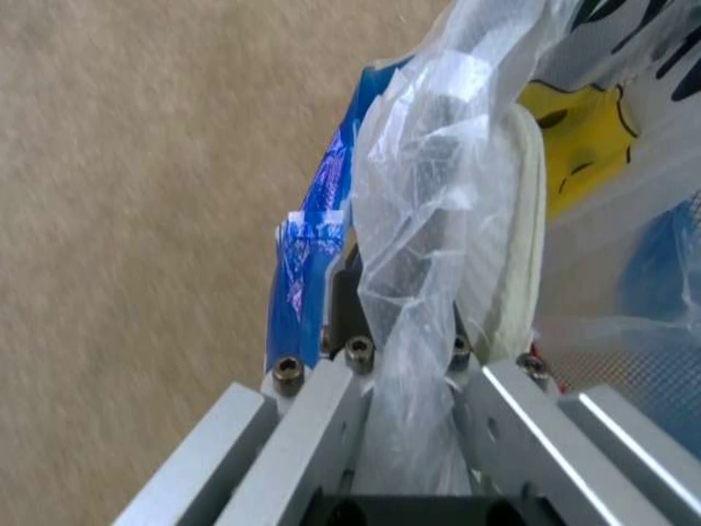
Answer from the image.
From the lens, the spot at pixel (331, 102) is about 477 millimeters away.
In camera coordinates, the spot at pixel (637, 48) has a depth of 141 millimeters.
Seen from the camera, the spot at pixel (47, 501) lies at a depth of 291 millimeters.
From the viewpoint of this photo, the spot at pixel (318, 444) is 68 millimeters away.
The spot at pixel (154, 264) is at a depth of 366 millimeters.
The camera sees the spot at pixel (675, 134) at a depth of 162 millimeters.
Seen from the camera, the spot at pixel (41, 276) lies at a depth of 340 millimeters.
